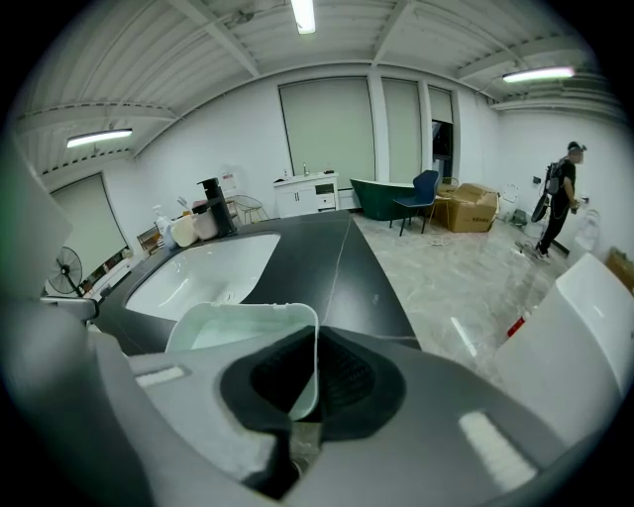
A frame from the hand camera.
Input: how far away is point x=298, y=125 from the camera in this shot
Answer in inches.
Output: 85.6 inches
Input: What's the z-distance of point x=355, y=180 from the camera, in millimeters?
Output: 2137 millimeters
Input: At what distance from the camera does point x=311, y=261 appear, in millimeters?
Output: 242 millimeters
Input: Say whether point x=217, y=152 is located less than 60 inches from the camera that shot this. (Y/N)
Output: N
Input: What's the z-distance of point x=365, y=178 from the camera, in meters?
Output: 2.707 meters
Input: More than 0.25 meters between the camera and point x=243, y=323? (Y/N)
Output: N
